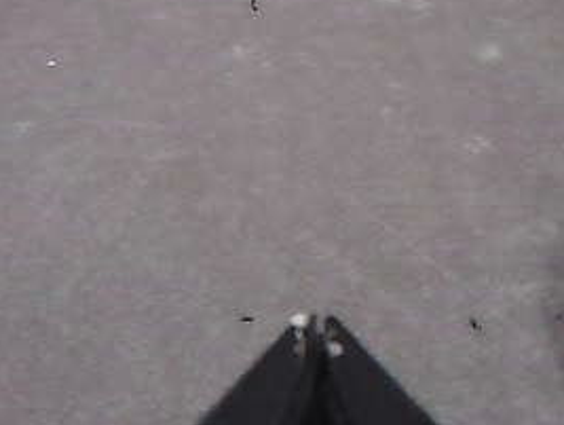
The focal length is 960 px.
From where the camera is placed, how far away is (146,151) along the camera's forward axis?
0.385 meters

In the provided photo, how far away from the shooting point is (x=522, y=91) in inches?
16.86

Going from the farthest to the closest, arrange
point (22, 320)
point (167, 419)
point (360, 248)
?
1. point (360, 248)
2. point (22, 320)
3. point (167, 419)

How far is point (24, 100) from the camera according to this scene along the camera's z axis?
0.417 m

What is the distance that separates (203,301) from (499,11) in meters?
0.267

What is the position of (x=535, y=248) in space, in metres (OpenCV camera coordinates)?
(0.089, 0.013, 0.337)

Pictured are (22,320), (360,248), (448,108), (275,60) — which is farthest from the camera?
(275,60)

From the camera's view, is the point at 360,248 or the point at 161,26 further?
the point at 161,26

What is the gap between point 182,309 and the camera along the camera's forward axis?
31.0 cm

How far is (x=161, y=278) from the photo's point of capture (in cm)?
32.3

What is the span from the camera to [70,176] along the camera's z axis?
14.59 inches

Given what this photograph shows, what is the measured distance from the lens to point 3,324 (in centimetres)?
30.5

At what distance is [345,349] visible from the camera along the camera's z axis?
0.120 metres

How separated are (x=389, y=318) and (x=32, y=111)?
191mm

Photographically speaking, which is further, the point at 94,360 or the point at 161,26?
the point at 161,26

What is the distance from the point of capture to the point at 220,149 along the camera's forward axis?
386mm

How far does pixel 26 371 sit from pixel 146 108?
0.155 metres

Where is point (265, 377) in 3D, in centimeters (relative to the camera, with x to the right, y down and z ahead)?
(-0.2, 1.9, 11.2)

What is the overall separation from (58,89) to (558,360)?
0.808 ft

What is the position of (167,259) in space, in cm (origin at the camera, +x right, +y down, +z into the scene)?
(-3.9, 1.6, 33.0)

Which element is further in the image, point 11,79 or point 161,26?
point 161,26

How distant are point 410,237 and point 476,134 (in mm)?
79

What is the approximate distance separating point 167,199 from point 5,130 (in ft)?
0.282
